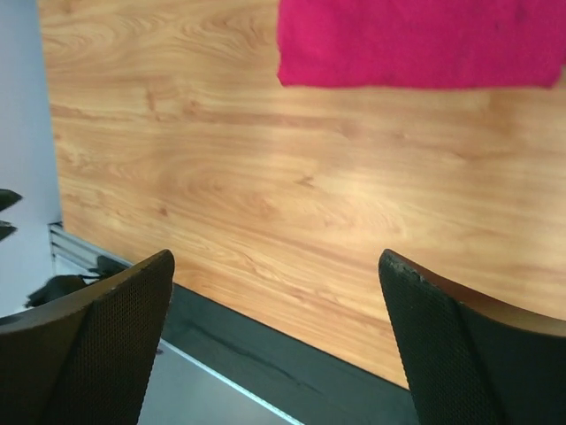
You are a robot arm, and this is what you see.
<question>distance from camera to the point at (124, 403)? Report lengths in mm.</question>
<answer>The depth is 102 millimeters.</answer>
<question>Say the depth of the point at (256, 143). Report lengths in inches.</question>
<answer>About 16 inches.</answer>
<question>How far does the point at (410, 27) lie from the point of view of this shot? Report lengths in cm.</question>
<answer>The camera is 27 centimeters from the point at (410, 27).</answer>
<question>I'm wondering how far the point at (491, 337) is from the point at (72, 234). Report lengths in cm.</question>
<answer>Somewhere around 82 centimeters.</answer>
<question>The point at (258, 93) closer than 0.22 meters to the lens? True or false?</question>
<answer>False.</answer>
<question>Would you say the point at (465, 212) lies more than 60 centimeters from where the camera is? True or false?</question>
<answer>False.</answer>
